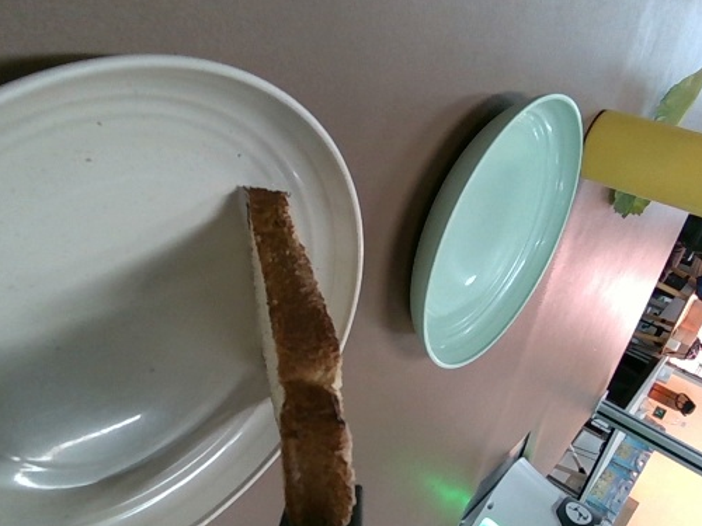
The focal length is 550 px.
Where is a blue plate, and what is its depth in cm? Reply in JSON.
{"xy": [499, 215], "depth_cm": 40.8}
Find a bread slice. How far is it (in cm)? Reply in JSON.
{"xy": [302, 348], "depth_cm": 13.6}
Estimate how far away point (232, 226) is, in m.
0.22
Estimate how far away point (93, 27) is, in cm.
15.4
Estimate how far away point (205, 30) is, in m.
0.18
